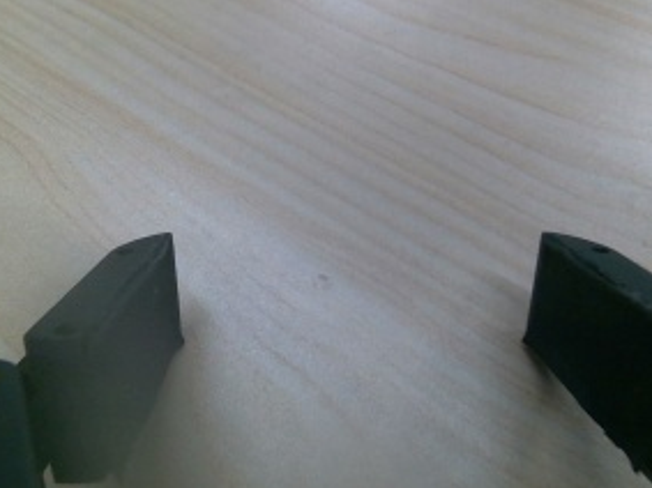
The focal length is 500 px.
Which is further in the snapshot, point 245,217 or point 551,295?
point 245,217

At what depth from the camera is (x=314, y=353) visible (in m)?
0.102

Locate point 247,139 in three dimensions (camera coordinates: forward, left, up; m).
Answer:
(0.128, 0.020, 0.027)

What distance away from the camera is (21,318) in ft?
0.341

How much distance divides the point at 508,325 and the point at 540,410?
17mm

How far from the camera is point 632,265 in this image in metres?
0.078

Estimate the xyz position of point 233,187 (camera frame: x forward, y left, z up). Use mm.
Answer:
(121, 23, 14)

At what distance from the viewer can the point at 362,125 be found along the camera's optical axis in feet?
0.431

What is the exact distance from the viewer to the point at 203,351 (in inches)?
4.01

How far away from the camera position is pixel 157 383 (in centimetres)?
9.2

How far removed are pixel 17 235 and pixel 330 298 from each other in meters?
0.074

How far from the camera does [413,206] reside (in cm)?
12.0

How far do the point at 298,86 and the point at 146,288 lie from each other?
0.273 ft

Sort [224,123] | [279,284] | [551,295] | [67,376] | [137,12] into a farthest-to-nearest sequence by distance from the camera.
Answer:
[137,12] → [224,123] → [279,284] → [551,295] → [67,376]

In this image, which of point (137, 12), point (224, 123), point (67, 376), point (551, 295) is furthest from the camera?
point (137, 12)

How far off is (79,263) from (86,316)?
53mm

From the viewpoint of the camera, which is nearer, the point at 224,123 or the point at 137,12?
the point at 224,123

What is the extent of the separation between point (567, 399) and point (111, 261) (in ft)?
0.289

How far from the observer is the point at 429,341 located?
0.104 m

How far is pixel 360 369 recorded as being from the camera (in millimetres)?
101

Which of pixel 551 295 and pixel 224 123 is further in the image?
pixel 224 123

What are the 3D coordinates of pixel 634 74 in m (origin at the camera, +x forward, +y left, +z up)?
(0.143, -0.087, 0.048)
